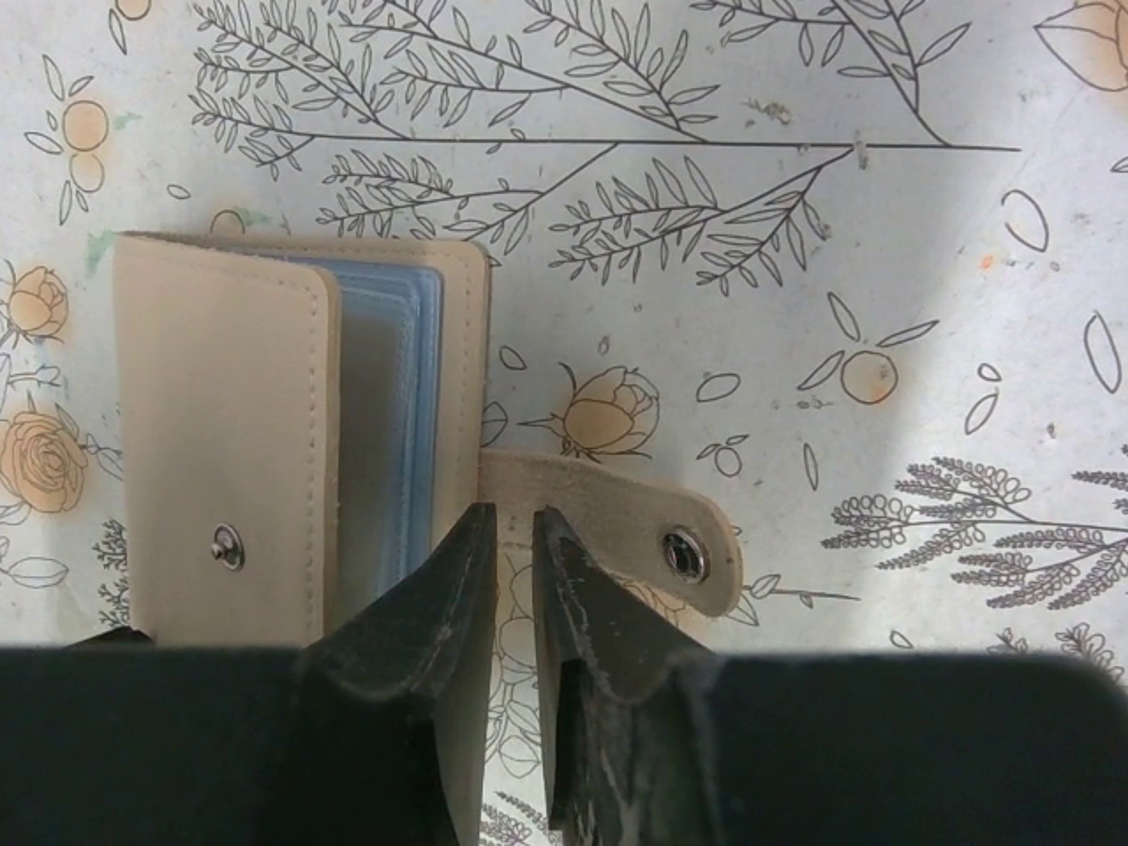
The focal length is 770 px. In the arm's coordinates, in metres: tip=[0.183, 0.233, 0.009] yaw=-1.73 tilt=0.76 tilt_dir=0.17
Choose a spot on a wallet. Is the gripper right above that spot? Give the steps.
Wallet: at (300, 342)
Going straight down, the gripper lands at: (520, 519)
Gap right in the picture ≈ -0.027 m
Gap up in the picture ≈ 0.037 m
Picture right, in the arm's axes = (cos(yaw), sin(yaw)) = (cos(-1.73), sin(-1.73)) = (-0.159, -0.987)
Picture up, in the arm's axes = (-sin(yaw), cos(yaw)) = (0.987, -0.159)
Move = gap right × picture right + gap up × picture up = -0.027 × (-0.159, -0.987) + 0.037 × (0.987, -0.159) = (0.041, 0.021) m
Goal = tip + move = (0.183, 0.233) + (0.041, 0.021) = (0.224, 0.254) m
Length of the move = √(0.041² + 0.021²) = 0.046 m
Lined up (within 0.02 m)? 0.046 ≥ 0.02, so no
